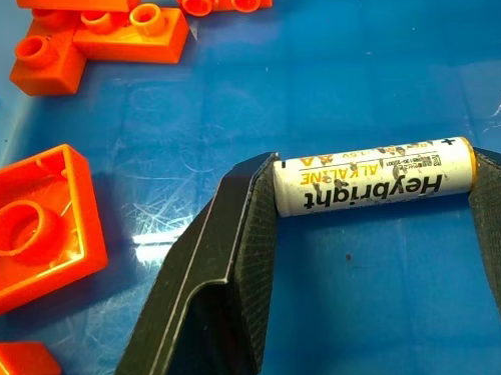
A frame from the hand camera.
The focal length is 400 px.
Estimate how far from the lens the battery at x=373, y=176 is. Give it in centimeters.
About 9.5cm
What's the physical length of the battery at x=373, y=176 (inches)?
About 1.9in
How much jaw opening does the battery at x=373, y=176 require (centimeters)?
About 1.3cm
